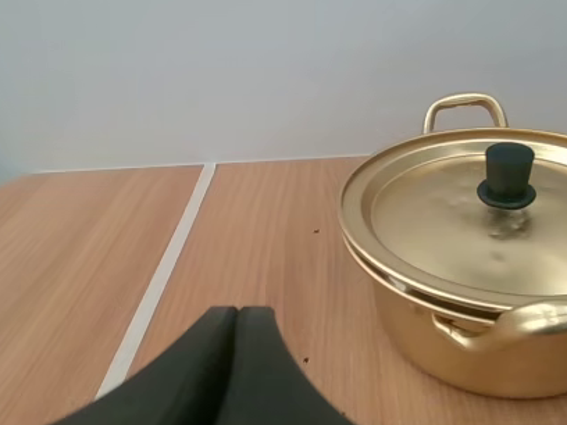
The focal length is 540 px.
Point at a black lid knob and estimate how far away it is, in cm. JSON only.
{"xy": [505, 189], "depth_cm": 26.2}
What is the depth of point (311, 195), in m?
0.443
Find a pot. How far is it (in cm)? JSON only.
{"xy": [524, 252], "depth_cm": 23.7}
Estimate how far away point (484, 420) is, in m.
0.250
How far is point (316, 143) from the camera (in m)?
0.493
